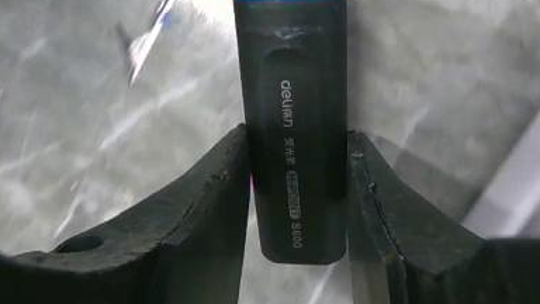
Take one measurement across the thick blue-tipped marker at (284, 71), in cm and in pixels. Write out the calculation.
Actual span: about 2.6 cm
Opposite edges: (240, 74), (346, 68)
Span in the image = sqrt((346 - 240)^2 + (74 - 68)^2) = 106 px
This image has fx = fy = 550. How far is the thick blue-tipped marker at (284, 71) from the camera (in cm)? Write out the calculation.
Depth = focal length * actual span / span in the image = 550 * 2.6 / 106 = 13.5 cm
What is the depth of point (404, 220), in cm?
8.8
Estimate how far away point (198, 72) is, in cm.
16.1
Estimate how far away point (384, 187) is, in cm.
10.4
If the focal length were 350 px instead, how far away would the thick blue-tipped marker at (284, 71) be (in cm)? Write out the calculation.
Depth = focal length * actual span / span in the image = 350 * 2.6 / 106 = 8.6 cm
